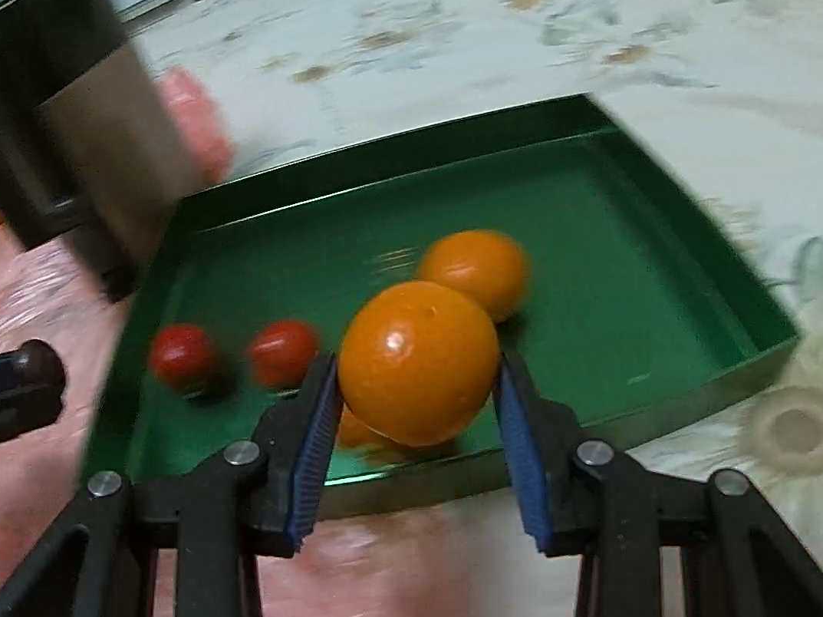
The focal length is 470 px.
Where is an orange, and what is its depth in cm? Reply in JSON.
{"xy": [419, 350], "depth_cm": 10.0}
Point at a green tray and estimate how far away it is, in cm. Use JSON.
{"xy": [645, 326], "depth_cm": 19.1}
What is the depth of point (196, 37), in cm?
87.0
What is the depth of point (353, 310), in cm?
23.4
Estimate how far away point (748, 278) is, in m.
0.163
